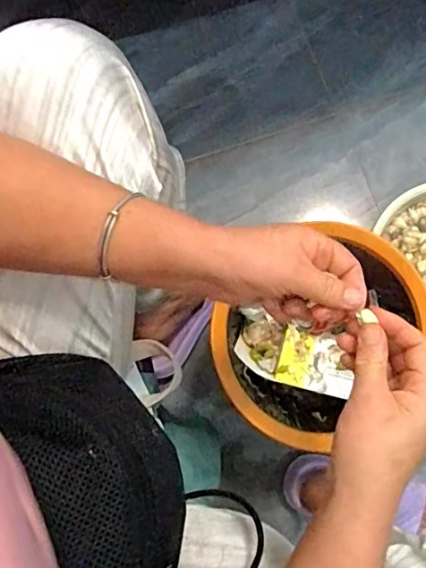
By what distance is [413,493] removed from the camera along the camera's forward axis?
0.75m

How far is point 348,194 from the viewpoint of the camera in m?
0.89

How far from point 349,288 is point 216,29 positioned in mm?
785

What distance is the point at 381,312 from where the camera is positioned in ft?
1.16

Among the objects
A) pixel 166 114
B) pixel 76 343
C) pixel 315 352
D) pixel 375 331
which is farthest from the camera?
pixel 166 114

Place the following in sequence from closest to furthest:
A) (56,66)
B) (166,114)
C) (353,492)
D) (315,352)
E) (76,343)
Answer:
(353,492), (56,66), (76,343), (315,352), (166,114)

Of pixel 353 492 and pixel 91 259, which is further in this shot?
pixel 91 259

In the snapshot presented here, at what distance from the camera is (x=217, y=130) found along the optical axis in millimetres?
924

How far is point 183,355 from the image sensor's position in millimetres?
824

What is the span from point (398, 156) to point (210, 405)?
1.834 feet

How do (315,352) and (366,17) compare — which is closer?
(315,352)

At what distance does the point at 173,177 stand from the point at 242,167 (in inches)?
16.00

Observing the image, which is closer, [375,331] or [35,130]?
[375,331]

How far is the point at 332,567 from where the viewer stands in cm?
30.2

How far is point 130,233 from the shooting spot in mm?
355

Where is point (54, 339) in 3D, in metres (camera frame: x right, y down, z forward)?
(-0.134, 0.045, 0.459)

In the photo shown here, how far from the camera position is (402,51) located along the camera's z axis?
0.92 metres

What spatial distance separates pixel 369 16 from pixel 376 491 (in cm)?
94.1

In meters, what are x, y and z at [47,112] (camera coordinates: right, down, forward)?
(-0.124, -0.134, 0.395)

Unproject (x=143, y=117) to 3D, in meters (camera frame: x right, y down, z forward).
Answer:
(-0.059, -0.150, 0.448)

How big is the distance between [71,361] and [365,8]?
2.905ft

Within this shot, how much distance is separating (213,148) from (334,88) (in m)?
0.26

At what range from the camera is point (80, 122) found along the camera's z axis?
40.2 cm
